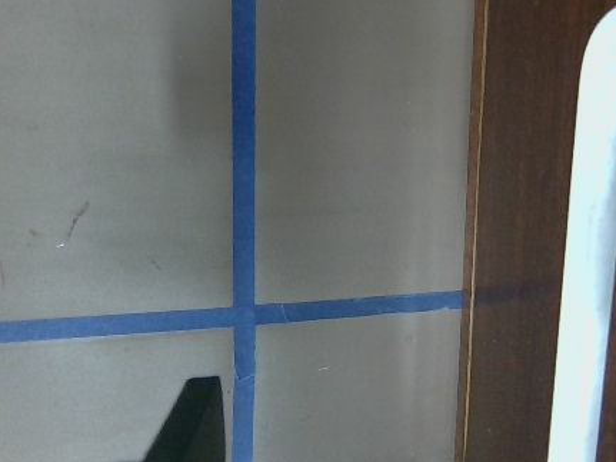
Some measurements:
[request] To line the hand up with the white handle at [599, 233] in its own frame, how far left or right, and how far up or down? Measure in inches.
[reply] right 1.7; up 1.4
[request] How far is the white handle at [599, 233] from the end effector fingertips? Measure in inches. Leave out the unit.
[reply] 2.3
